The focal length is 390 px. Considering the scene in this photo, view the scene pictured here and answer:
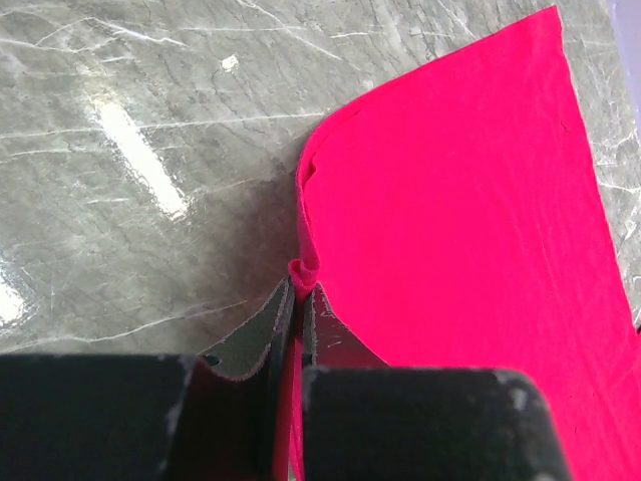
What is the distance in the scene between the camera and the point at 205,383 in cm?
3.9

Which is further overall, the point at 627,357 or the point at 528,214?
the point at 627,357

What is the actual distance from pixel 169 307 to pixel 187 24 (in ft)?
0.510

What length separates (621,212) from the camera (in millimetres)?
464

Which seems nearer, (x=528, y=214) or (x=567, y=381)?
(x=528, y=214)

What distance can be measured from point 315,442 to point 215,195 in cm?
20.9

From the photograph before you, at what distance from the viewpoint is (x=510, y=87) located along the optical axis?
34.8 cm

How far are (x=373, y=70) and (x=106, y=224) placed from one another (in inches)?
7.86

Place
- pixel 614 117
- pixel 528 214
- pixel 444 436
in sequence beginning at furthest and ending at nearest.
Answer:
pixel 614 117 → pixel 528 214 → pixel 444 436

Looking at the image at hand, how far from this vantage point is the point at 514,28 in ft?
1.139

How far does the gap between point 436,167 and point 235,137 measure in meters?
0.161

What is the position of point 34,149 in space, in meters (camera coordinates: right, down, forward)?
(-0.135, -0.043, 0.182)

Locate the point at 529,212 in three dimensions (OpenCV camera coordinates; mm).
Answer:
(197, -26, 369)

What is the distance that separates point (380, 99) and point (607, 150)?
0.327 meters

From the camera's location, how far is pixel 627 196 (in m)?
0.470

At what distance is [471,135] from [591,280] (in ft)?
0.792

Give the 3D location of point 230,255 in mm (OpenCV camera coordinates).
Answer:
(-53, 9, 231)

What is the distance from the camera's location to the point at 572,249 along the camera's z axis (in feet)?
1.340

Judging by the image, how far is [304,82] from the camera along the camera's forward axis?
250 millimetres

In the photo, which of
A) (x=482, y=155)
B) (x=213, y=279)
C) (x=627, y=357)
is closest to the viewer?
(x=213, y=279)

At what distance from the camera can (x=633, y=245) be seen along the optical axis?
48.3 cm

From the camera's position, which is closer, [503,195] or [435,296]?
[435,296]

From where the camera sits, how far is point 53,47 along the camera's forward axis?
184mm
